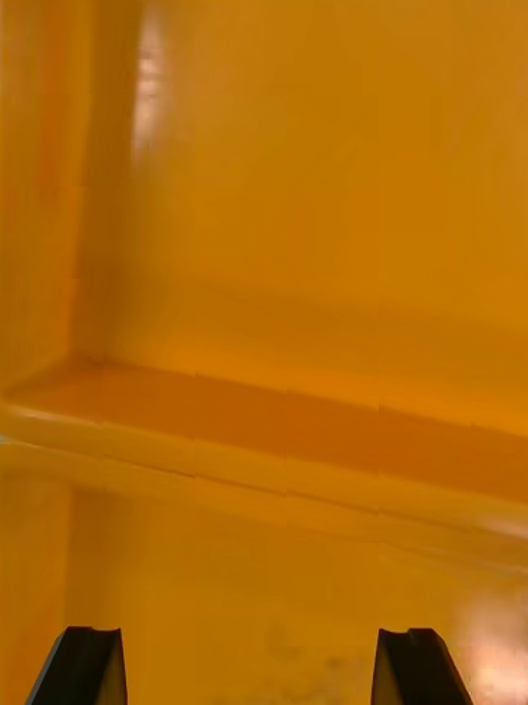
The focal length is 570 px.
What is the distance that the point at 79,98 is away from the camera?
0.252 meters

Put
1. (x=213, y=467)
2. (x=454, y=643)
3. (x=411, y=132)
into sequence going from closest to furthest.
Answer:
(x=213, y=467) → (x=411, y=132) → (x=454, y=643)

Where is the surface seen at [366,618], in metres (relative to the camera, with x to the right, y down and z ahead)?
(0.056, 0.144, 0.302)

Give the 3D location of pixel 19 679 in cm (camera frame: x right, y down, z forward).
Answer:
(-12.8, 17.1, 28.6)

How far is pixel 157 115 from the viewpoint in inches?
10.06

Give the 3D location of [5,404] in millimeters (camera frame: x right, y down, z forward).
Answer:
(-104, 21, 224)

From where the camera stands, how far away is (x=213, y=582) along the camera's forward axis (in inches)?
12.14

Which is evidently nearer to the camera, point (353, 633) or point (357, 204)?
point (357, 204)

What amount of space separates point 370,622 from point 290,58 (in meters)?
0.282

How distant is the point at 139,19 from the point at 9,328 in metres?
0.145

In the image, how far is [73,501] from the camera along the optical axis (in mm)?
307

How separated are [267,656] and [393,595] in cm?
8.2

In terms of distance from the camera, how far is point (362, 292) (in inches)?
10.35

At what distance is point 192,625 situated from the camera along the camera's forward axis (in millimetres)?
316

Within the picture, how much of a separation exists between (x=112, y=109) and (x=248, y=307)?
10.9cm

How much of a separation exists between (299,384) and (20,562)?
0.158 metres

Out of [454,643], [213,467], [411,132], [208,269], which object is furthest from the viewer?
[454,643]

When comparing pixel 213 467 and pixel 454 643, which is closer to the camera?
pixel 213 467

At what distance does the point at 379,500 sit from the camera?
216 mm

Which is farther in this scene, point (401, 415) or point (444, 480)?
point (401, 415)

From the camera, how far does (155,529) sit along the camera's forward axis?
1.000 feet

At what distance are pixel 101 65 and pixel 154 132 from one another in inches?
1.45

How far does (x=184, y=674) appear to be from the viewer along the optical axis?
0.325 metres
